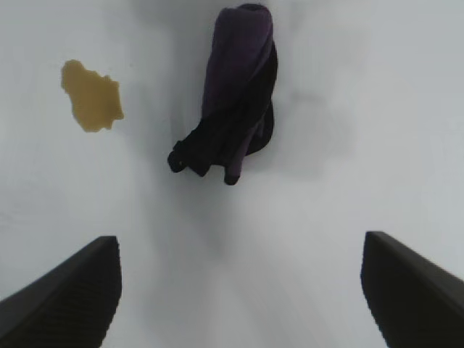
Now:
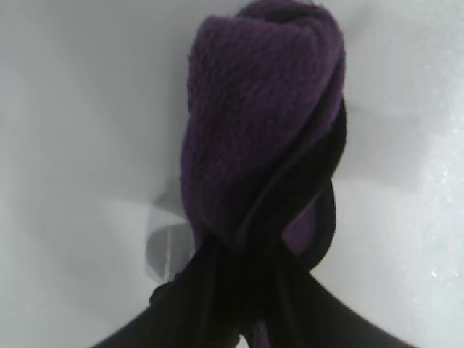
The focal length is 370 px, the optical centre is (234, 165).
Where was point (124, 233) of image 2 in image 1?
[107, 153]
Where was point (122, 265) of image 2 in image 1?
[108, 174]
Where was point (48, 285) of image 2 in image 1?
[75, 195]
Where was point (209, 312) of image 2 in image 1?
on the gripper
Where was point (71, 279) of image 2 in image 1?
[85, 188]
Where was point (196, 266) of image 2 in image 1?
on the gripper
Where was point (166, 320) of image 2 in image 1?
on the gripper
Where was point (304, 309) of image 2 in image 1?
on the gripper
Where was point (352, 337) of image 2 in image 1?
on the gripper
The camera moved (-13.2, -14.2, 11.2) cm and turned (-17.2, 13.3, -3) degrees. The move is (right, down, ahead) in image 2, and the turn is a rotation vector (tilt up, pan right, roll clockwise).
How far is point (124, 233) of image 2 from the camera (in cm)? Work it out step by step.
Same point in image 1: (107, 153)
Lens distortion: small
Corrected for the turn = (107, 153) rotated by (17.2, -13.3, 3) degrees = (-8, 17)
Disparity in y = 17 - 233 = -216 px
Pixels from centre = 17 - 165 = -148 px
Depth = (focal length * move down - pixels from centre * move ahead) / disparity = (370 * (-14.2) - (-148) * 11.2) / (-216) = (-5254 - (-1657.6)) / (-216) = -3596.4 / (-216) = 16.7 cm
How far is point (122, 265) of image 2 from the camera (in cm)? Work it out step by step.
Same point in image 1: (108, 174)
Lens distortion: small
Corrected for the turn = (108, 174) rotated by (17.2, -13.3, 3) degrees = (-5, 43)
Disparity in y = 43 - 265 = -222 px
Pixels from centre = 43 - 165 = -122 px
Depth = (focal length * move down - pixels from centre * move ahead) / disparity = (370 * (-14.2) - (-122) * 11.2) / (-222) = (-5254 - (-1366.4)) / (-222) = -3887.6 / (-222) = 17.5 cm
